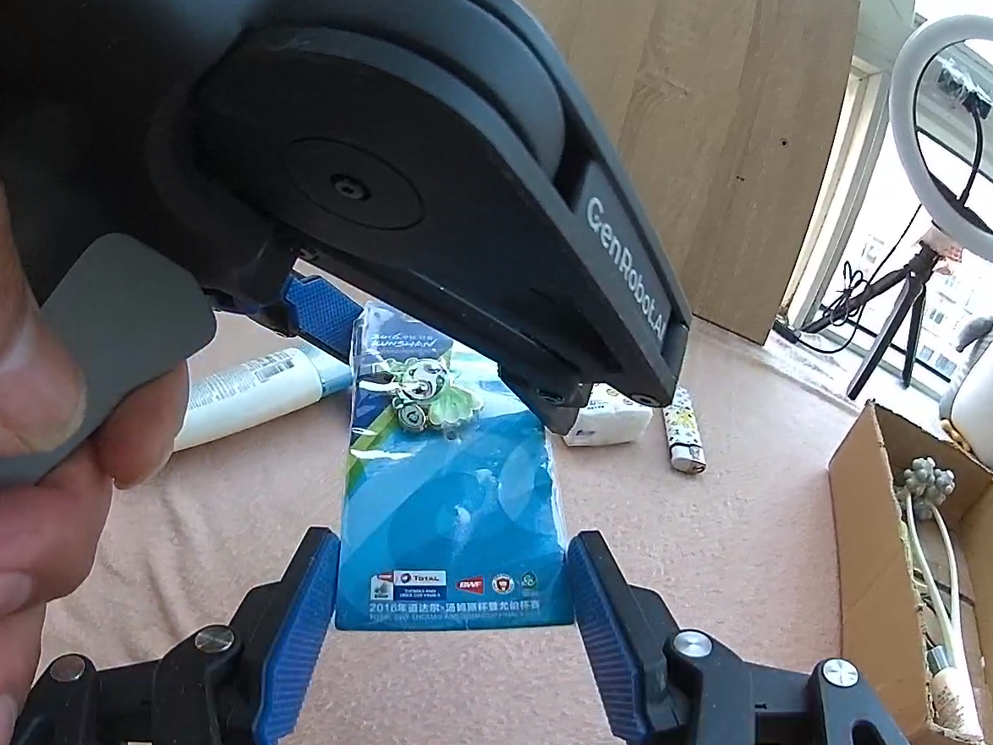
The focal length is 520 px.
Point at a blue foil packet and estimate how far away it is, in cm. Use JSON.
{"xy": [451, 519], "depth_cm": 12.5}
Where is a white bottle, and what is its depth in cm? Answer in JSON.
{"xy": [282, 381], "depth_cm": 26.5}
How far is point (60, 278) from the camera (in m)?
0.048
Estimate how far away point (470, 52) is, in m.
0.040
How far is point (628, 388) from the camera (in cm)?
9.6
